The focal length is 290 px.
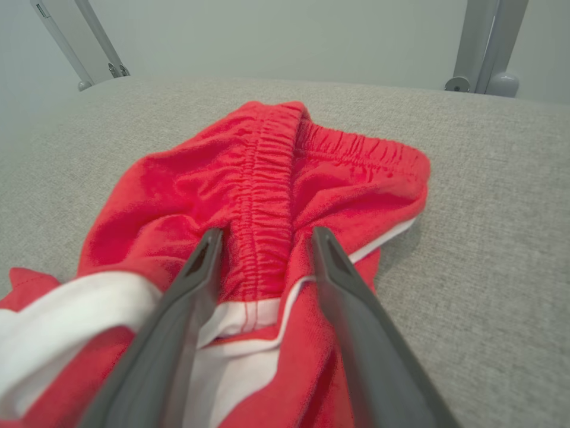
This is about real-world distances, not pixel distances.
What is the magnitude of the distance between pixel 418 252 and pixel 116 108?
0.338 m

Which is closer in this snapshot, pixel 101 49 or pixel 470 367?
pixel 470 367

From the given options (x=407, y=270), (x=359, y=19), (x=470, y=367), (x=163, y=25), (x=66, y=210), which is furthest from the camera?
(x=163, y=25)

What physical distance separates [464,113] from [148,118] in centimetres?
26.1

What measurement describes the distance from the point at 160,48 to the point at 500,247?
880 mm

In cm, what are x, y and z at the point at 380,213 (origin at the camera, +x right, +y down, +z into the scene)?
(3.9, 0.0, 12.5)

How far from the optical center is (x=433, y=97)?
21.3 centimetres

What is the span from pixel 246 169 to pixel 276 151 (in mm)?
15

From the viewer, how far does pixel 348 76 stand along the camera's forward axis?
57.7cm

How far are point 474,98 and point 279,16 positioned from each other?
466mm

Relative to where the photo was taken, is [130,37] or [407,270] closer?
[407,270]

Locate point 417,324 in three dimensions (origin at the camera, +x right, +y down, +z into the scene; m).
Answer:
(0.048, 0.041, 0.112)

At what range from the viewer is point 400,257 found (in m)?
0.131

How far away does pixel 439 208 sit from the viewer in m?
0.145

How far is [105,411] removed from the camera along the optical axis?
0.051m

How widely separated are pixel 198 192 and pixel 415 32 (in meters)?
0.495

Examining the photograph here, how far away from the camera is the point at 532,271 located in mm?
118

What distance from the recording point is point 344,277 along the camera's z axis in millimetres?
86

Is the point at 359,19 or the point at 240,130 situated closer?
the point at 240,130

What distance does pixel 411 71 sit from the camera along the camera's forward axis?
20.35 inches

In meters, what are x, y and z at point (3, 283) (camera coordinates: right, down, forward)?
(-0.177, 0.044, 0.164)

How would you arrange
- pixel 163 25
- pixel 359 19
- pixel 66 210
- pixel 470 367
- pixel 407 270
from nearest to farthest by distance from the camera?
pixel 470 367
pixel 407 270
pixel 66 210
pixel 359 19
pixel 163 25

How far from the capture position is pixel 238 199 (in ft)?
0.395
